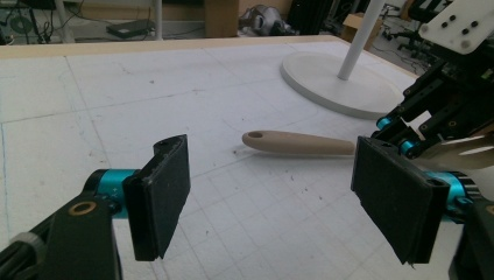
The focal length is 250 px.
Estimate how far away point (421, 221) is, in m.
0.07
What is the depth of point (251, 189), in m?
0.22
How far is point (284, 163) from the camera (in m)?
0.25
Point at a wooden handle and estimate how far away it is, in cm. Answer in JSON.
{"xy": [280, 142], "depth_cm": 24.1}
